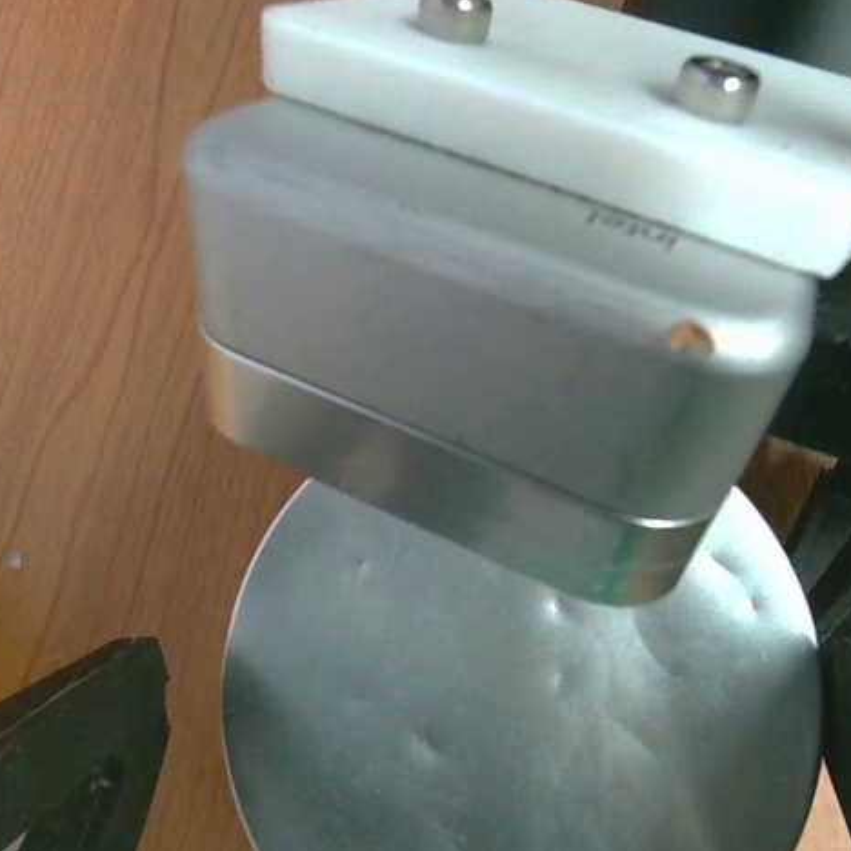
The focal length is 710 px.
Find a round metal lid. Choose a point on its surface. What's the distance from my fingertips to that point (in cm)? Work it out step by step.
Where the fingertips would meet: at (494, 685), depth ≈ 9.5 cm
Round metal lid: at (430, 708), depth ≈ 9.6 cm
Ahead = object depth - fingertip depth = 9.6 - 9.5 = 0.1 cm
Right of the fingertips ≈ -0.9 cm
Down from the fingertips ≈ 0.3 cm
Total distance = sqrt(ahead^2 + right^2 + down^2) = sqrt(0.1^2 + (-0.9)^2 + 0.3^2) = 1.0 cm
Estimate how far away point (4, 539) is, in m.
0.172
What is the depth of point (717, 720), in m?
0.093
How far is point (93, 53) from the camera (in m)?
0.200
